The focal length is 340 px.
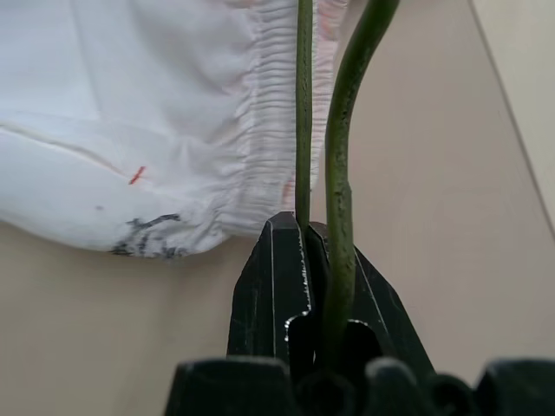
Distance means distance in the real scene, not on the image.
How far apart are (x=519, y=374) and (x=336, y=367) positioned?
27 millimetres

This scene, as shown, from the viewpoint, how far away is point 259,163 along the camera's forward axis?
0.11 m

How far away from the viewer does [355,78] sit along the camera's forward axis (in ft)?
0.19

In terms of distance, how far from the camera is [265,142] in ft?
0.37

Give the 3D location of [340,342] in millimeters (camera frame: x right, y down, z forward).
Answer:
(12, 24, 60)

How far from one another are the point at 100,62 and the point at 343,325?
144 mm

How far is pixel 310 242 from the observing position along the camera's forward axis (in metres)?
0.08

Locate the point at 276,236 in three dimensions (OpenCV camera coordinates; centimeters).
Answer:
(0.0, 0.6, 7.4)

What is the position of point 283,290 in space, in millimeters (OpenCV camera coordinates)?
(2, 15, 62)

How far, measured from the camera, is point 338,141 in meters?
0.06

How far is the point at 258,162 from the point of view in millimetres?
111

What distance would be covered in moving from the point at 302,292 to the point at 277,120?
0.07 metres

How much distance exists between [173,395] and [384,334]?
0.03 metres

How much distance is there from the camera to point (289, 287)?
0.204ft

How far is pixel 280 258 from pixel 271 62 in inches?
2.74

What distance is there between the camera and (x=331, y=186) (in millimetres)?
62

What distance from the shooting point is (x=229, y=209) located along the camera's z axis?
0.362ft

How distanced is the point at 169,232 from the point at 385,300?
2.74 inches
